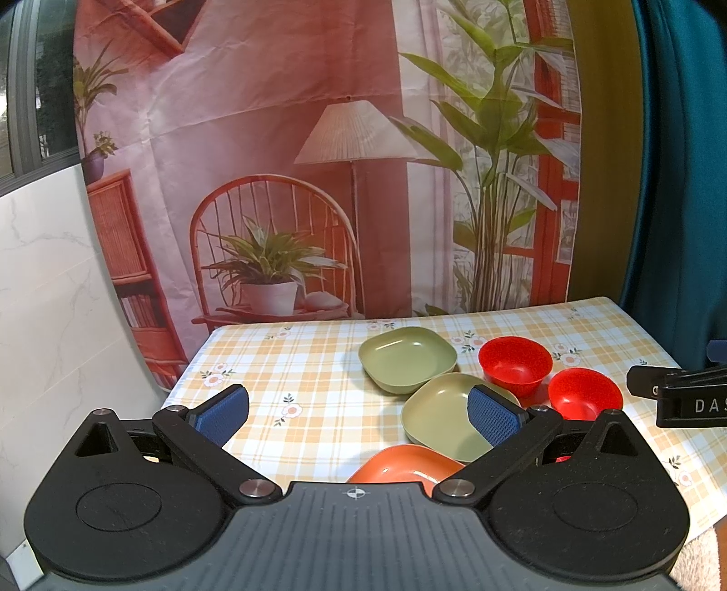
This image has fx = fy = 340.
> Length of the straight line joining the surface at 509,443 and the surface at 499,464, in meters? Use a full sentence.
As the crow flies, the surface at 509,443 to the surface at 499,464 is 0.009 m.
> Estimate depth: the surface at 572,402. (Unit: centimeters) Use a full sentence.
The z-distance from the camera to the surface at 572,402 is 42.5 cm.
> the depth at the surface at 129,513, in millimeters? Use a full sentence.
In this image, the depth of the surface at 129,513 is roughly 43 mm.
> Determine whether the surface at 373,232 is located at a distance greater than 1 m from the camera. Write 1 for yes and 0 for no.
0
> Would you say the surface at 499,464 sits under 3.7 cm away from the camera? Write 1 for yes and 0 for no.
0
